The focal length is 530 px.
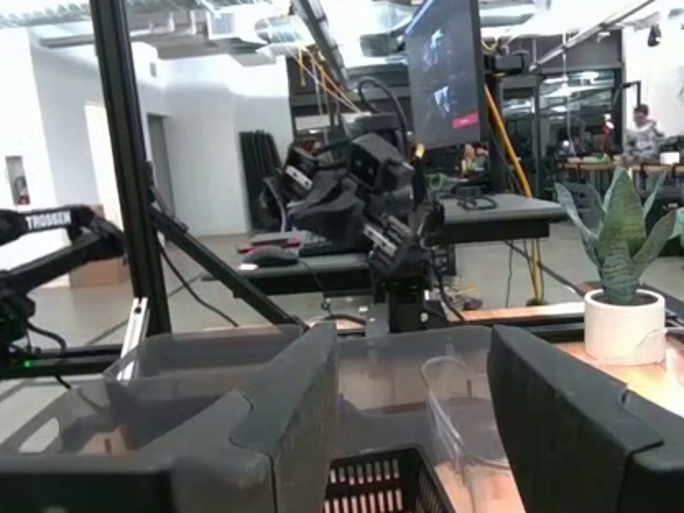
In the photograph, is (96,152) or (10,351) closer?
(10,351)

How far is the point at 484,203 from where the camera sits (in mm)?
1193

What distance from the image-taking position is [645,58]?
4.49m

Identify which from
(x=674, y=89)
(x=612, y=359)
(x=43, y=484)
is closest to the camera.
(x=43, y=484)

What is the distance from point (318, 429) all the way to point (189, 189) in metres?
5.09

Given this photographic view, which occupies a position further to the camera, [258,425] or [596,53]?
[596,53]

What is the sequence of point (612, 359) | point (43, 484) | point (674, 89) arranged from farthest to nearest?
point (674, 89) → point (612, 359) → point (43, 484)

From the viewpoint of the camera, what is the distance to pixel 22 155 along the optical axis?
15.824 feet

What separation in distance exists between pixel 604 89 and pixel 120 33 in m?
4.78

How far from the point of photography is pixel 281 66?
185.77 inches

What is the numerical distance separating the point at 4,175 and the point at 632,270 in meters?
5.40

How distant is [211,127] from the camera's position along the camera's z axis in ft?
15.90

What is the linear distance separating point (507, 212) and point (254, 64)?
4.18m

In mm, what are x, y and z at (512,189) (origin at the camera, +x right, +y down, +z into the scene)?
(430, -168, 1317)

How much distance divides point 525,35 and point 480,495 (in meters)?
5.01

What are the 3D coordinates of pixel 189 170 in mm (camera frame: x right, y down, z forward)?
(-1374, -788, 4920)

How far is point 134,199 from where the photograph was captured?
2.311 feet

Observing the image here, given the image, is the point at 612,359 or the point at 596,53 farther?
the point at 596,53

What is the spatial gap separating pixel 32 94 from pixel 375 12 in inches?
121.51

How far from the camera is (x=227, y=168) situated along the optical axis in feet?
15.91

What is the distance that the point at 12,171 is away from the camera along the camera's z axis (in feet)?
15.88

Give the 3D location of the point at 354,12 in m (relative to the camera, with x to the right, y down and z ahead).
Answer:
(0.111, -2.068, 4.471)

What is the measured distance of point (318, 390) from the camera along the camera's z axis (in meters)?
0.08
